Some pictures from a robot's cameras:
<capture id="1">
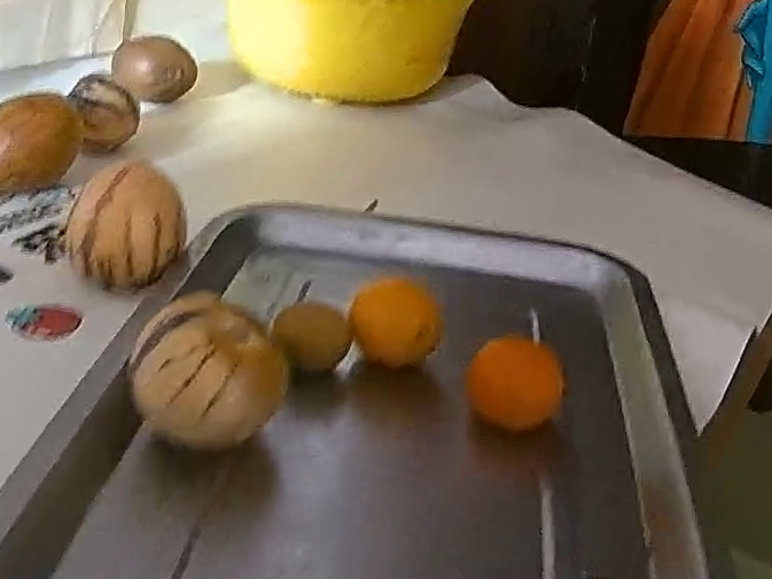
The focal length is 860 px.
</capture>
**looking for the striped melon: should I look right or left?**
left

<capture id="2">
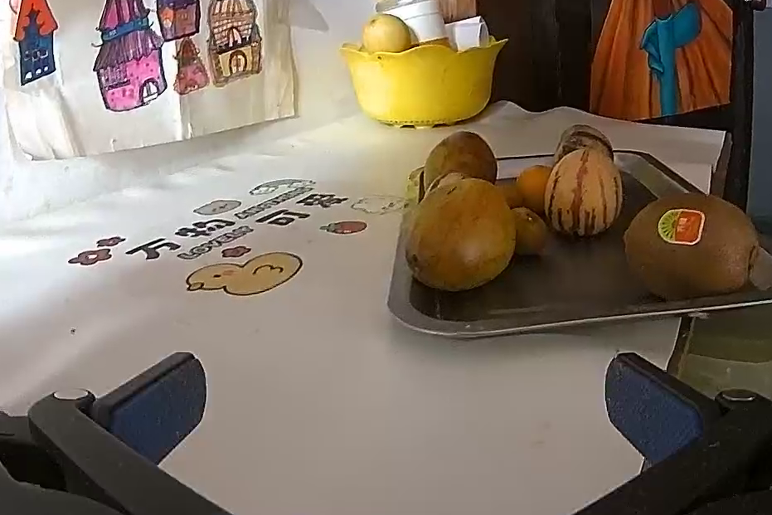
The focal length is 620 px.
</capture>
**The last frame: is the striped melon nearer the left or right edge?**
right

